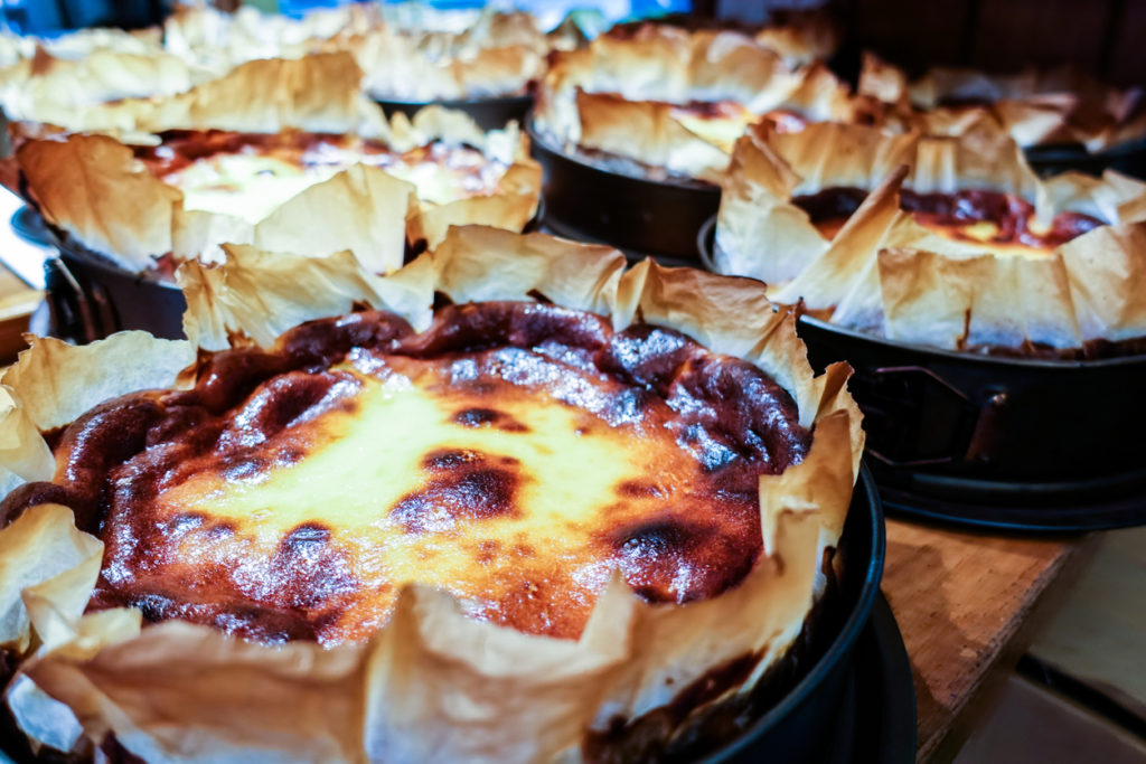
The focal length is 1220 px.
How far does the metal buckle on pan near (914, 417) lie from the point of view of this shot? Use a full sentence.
From the look of it, the metal buckle on pan near (914, 417) is 57.1 centimetres from the camera.
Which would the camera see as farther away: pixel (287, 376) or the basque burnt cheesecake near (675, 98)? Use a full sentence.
Of pixel (287, 376) and the basque burnt cheesecake near (675, 98), the more remote from the camera is the basque burnt cheesecake near (675, 98).
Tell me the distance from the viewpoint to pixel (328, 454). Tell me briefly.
The camera is separated from pixel (328, 454) by 52.1 centimetres.
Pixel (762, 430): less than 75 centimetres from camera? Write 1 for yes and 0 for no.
1
